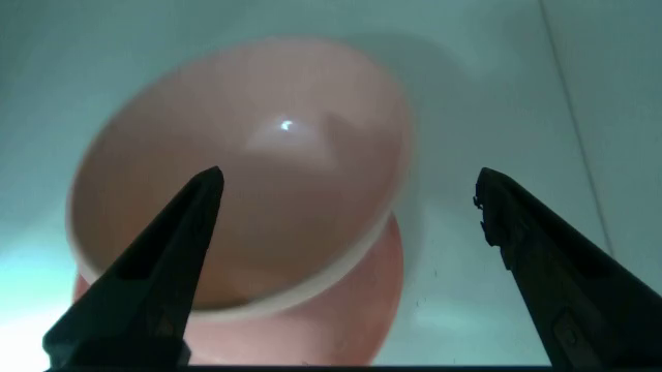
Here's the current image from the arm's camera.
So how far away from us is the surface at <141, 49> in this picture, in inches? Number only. 11.0
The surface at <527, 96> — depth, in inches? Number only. 8.1
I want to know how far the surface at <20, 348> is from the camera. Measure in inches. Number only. 6.3
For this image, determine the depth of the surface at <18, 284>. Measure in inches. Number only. 7.0
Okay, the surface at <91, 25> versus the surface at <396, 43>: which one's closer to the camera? surface at <396, 43>
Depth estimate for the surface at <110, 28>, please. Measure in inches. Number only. 11.8
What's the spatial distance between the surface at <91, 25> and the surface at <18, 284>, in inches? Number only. 9.8
